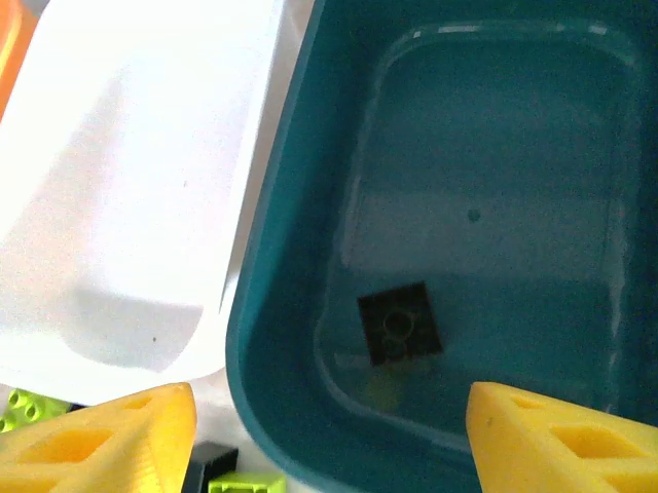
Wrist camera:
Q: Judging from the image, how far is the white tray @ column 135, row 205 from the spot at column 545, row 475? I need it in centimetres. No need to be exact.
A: approx. 27 cm
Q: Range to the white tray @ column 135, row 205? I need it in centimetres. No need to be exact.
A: approx. 27 cm
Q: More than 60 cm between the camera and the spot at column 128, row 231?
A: no
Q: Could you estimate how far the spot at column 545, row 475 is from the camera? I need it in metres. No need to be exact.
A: approx. 0.06 m
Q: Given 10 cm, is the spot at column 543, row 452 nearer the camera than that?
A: yes
